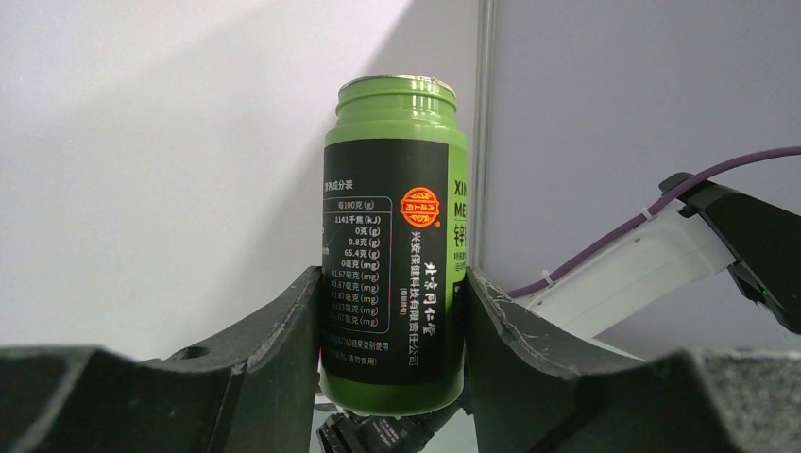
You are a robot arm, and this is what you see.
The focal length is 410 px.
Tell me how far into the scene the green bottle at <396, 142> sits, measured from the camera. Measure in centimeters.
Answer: 11.9cm
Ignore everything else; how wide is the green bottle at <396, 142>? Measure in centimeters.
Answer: 4.5cm
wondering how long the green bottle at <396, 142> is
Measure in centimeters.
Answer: 10.1cm
